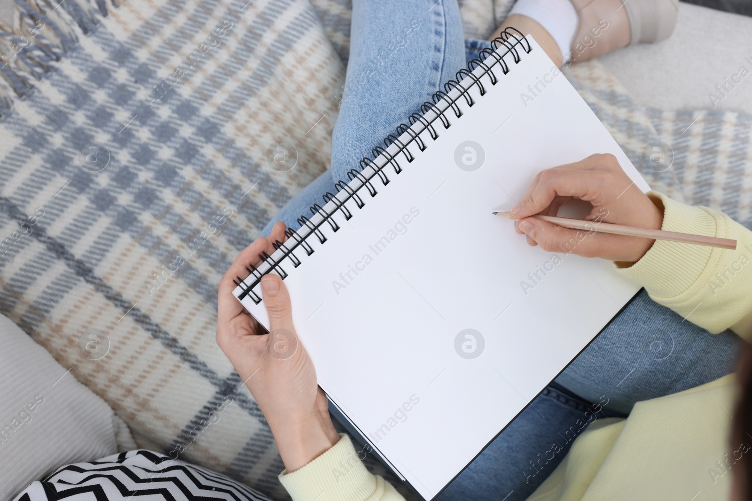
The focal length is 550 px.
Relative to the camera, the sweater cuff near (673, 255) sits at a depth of 42 centimeters.
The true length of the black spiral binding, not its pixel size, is 30 centimeters.
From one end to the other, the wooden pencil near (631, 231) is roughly 16 centimeters.
